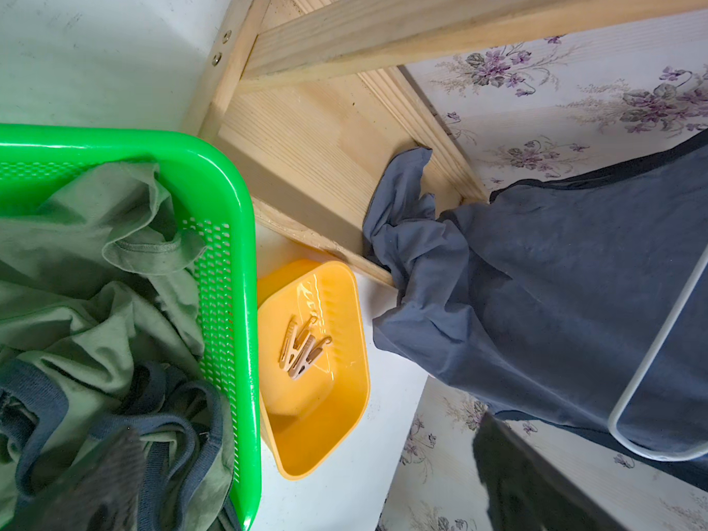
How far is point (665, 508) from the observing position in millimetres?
634

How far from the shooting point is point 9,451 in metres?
0.237

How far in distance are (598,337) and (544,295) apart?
2.86 inches

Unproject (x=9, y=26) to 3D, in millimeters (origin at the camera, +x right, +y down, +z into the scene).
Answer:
(-241, -157, 207)

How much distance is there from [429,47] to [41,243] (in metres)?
0.290

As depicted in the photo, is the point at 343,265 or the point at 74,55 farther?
the point at 343,265

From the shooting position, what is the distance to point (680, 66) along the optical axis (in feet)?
1.378

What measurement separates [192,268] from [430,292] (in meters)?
0.318

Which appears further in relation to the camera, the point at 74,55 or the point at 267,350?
the point at 267,350

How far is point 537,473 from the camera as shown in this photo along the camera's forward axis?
8.0 cm

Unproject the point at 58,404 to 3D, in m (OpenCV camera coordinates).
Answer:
(-0.195, 0.086, 0.212)

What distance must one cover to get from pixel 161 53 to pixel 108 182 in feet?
0.466

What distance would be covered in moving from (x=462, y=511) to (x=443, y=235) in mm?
574

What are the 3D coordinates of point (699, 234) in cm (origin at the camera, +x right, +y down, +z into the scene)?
(35.7, -3.3, 41.0)

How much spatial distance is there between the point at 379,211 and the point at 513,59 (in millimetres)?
254

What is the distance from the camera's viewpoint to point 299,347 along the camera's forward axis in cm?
46.2

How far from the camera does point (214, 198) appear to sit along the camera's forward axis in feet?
0.877

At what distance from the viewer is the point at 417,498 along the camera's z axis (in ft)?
2.694

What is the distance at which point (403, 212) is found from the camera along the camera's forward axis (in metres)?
0.545

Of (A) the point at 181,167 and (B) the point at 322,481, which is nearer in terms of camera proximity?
(A) the point at 181,167

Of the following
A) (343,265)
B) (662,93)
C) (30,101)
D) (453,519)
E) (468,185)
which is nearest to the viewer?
(30,101)

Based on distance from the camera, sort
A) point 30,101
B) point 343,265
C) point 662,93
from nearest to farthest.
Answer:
point 30,101 < point 343,265 < point 662,93

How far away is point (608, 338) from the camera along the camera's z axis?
477 mm
